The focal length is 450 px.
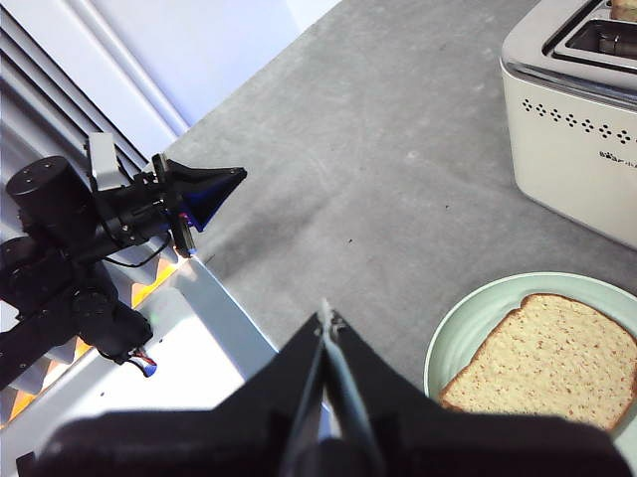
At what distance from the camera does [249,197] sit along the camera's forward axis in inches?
26.47

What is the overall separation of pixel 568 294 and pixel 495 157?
203 mm

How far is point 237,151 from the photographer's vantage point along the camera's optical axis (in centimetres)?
75.4

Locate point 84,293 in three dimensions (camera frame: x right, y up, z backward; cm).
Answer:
(-23.7, -5.6, -44.2)

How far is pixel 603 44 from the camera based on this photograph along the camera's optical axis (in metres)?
0.35

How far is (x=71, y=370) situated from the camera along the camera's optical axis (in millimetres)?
601

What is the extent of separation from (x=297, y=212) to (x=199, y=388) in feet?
0.83

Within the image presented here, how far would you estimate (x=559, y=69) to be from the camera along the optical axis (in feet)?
1.07

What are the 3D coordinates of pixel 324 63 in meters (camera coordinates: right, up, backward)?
(-0.003, 0.314, -0.810)

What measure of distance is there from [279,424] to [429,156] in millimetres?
547

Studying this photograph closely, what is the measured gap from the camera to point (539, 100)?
13.81 inches

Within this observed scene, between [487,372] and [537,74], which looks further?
[487,372]

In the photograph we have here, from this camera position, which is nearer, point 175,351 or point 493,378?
point 493,378

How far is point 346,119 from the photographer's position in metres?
0.69

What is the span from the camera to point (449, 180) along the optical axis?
54.0 cm

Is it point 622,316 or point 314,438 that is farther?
point 622,316

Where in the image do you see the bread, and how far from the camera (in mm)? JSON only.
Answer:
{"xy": [543, 362], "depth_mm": 366}

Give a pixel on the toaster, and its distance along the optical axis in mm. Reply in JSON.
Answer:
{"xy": [578, 128], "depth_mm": 340}

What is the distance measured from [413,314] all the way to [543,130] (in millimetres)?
208
